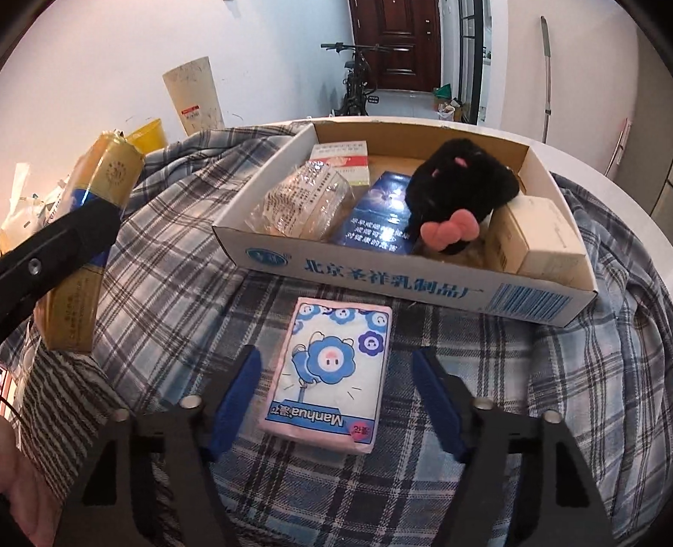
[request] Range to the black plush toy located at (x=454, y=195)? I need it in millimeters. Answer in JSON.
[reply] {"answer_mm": 130}
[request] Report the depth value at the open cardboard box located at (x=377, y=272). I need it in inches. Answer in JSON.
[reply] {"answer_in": 5.5}
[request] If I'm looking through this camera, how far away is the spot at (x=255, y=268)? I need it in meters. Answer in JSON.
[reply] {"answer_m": 0.178}
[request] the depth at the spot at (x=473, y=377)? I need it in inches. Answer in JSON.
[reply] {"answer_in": 4.7}
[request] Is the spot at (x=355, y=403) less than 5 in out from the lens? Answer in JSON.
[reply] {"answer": true}
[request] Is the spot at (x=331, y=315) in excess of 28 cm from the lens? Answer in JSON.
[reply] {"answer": false}
